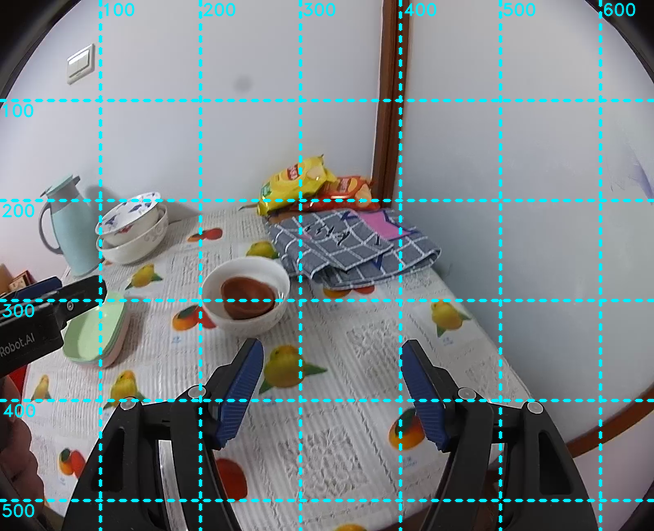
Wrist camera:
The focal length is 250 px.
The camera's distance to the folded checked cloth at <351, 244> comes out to 44cm.
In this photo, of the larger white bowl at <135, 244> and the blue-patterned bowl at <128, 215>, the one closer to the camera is the larger white bowl.
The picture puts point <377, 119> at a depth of 60cm.
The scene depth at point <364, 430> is 24cm.
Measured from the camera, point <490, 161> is 36cm away.
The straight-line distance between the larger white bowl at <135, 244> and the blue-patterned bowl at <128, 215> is 17cm.
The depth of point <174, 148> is 46cm.
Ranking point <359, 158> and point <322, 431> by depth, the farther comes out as point <359, 158>.
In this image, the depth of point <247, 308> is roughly 31cm.
